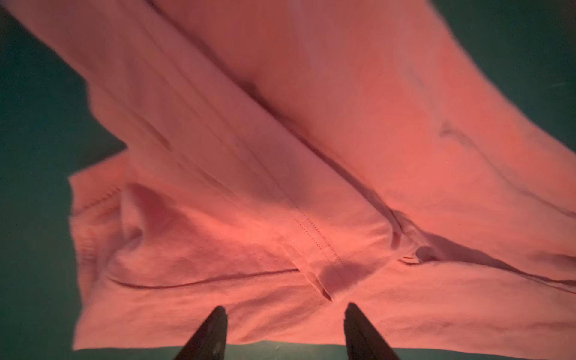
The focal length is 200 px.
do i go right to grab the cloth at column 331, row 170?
Yes.
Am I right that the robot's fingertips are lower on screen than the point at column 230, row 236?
Yes.
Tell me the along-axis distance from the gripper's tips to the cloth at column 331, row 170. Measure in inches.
Approx. 2.6 in.
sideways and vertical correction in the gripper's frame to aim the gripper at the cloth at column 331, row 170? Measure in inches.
Right 1.3 in / up 1.4 in.
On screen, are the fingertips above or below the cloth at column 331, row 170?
Below.
